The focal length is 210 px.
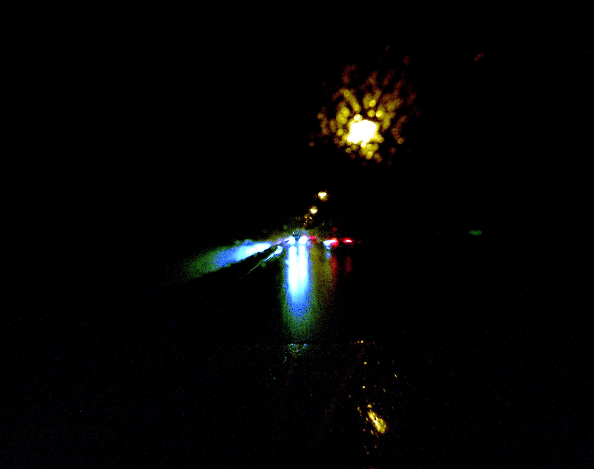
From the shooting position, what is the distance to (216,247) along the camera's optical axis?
8802 mm

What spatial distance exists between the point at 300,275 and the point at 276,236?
77.6ft

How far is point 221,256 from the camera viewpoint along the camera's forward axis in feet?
29.7

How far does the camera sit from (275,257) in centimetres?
1581

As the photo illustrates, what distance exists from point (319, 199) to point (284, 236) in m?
26.2

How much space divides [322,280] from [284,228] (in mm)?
40188

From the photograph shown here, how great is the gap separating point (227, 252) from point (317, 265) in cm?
455

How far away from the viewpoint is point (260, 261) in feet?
40.4

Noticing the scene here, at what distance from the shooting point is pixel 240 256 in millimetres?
11821

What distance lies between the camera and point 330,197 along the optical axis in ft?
64.8

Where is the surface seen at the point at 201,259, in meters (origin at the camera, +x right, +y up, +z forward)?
(-3.41, -0.80, 7.38)

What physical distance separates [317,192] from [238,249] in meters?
8.82

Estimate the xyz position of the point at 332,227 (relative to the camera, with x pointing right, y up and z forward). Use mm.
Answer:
(7163, 1844, 43396)

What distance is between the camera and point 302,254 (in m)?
16.7

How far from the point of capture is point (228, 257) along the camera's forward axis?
997 centimetres

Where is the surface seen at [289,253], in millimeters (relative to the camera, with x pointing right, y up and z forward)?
(-766, -1504, 18597)

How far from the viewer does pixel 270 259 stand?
14842mm
